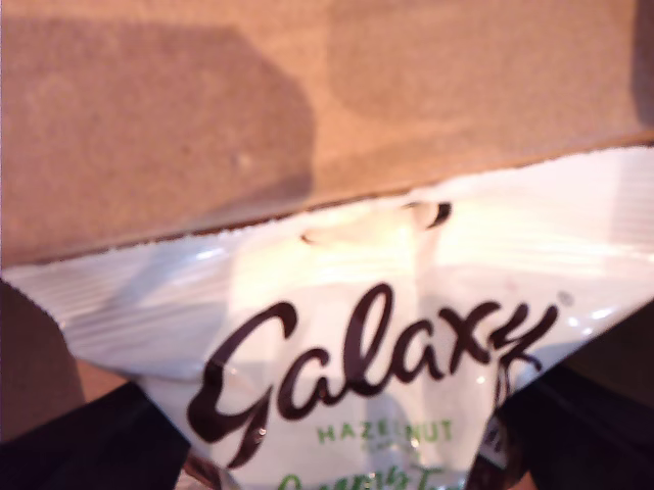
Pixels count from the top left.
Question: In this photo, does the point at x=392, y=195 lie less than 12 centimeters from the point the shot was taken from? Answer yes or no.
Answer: yes

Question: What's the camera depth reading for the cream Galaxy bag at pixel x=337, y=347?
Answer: 7.8 centimeters

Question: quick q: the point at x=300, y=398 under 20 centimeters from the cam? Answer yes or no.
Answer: yes

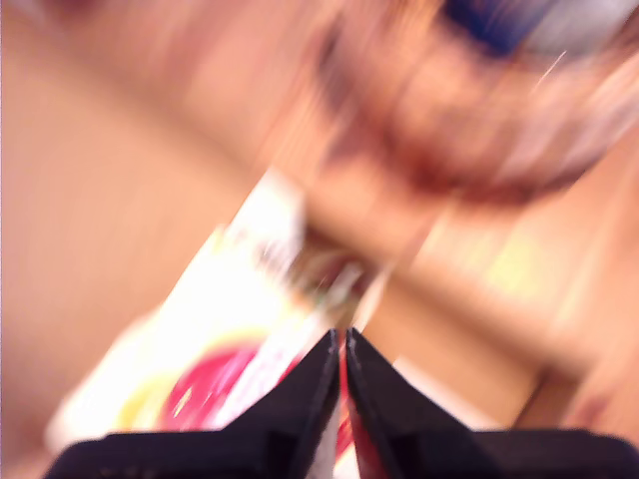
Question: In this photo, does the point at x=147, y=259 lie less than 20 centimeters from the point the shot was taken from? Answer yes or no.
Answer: no

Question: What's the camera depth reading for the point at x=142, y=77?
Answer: 37.8 centimeters

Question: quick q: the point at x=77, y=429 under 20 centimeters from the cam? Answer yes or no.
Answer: no

